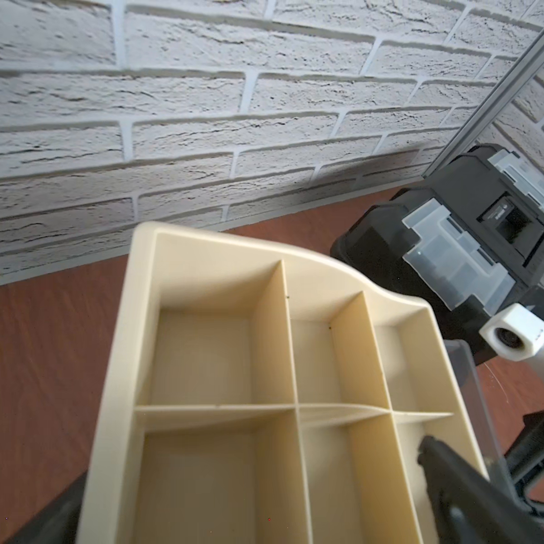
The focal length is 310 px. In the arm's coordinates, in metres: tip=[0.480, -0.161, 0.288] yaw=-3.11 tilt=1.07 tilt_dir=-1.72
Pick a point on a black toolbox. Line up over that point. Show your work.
Black toolbox: pixel (463, 235)
Where the gripper would land: (195, 479)
Error right in the picture ~ 0.256 m
Error up in the picture ~ 0.224 m
Picture right, in the arm's axes = (cos(yaw), sin(yaw)) = (cos(-3.11), sin(-3.11)) = (-1.000, -0.032)
Picture up, in the arm's axes = (-sin(yaw), cos(yaw)) = (0.032, -1.000)
Move = error right * picture right + error up * picture up = 0.256 * (-1.000, -0.032) + 0.224 * (0.032, -1.000) = (-0.249, -0.232) m
Target = tip + move = (0.480, -0.161) + (-0.249, -0.232) = (0.231, -0.393) m
Length of the move = sqrt((-0.249)**2 + (-0.232)**2) = 0.340 m
Lined up already (within 0.02 m)? 0.340 >= 0.02, so no
